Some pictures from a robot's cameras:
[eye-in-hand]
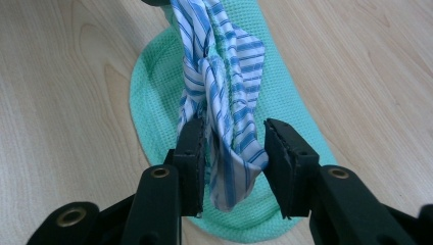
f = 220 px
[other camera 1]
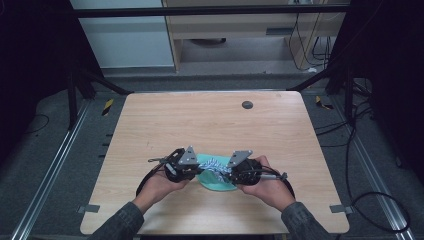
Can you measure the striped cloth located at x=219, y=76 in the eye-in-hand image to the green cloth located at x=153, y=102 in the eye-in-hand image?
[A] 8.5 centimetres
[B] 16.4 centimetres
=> A
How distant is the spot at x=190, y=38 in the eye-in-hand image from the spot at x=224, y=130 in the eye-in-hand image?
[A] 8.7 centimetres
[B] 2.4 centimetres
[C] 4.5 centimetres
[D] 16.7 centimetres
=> C
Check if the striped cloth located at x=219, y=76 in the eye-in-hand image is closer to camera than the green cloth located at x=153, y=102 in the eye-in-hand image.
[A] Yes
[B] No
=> A
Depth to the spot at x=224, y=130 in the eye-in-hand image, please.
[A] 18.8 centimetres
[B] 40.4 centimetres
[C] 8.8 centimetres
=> C
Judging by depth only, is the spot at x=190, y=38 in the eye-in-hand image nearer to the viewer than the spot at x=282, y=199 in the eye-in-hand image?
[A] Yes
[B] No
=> B
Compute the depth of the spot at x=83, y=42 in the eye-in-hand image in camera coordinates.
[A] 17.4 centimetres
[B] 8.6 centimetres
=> A
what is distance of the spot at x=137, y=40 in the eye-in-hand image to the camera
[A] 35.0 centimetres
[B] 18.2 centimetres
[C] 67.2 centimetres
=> B
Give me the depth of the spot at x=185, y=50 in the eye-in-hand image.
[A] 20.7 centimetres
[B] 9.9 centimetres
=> B
